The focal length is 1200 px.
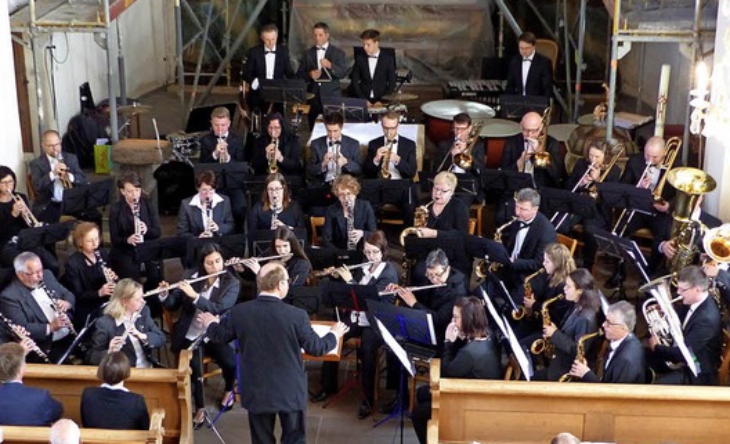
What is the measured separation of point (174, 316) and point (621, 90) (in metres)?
8.19

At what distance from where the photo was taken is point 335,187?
1015 centimetres

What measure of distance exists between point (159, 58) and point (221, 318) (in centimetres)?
933

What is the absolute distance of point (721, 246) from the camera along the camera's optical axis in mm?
8577

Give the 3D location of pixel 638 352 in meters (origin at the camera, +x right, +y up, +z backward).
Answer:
(1.75, -0.83, -7.65)

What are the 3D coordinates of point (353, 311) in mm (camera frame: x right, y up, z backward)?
(-88, -671, -8930)

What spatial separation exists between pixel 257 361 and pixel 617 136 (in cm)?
655

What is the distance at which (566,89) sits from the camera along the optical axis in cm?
1654

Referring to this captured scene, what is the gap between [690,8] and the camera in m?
11.8

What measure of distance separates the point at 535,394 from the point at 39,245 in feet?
14.3

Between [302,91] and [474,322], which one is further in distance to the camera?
[302,91]

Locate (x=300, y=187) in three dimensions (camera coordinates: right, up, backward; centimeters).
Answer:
(-60, 32, -1122)

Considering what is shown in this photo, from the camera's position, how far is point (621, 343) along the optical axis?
7.68 meters

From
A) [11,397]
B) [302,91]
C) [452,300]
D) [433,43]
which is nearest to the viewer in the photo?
[11,397]

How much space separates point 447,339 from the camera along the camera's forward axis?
319 inches

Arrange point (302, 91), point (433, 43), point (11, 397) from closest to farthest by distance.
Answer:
point (11, 397)
point (302, 91)
point (433, 43)

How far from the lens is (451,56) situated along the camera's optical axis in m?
15.8

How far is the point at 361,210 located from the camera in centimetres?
1017

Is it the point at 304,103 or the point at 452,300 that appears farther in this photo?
the point at 304,103

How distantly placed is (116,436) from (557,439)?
261 cm

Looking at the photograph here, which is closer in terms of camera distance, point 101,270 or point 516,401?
point 516,401

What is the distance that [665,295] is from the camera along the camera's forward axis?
27.1ft

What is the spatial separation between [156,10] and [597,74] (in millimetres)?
6318
